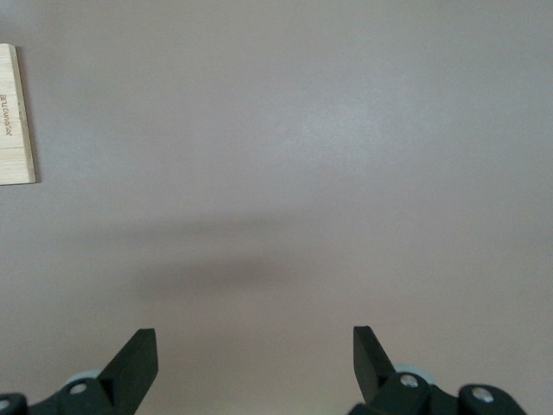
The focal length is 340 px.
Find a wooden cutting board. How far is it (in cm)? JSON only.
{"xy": [15, 155], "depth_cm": 59.1}
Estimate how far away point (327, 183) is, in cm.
59.4
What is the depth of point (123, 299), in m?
0.632
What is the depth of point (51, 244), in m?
0.623
